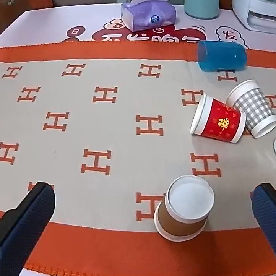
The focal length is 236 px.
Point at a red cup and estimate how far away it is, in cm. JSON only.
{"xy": [217, 121], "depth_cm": 34.9}
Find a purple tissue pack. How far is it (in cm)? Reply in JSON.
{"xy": [148, 14], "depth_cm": 59.4}
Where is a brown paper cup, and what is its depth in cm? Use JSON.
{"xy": [184, 213], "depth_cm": 23.3}
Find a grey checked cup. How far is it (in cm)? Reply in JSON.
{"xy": [253, 108], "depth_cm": 36.7}
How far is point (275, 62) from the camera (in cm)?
54.7
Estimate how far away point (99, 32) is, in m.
0.618
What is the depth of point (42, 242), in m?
0.272
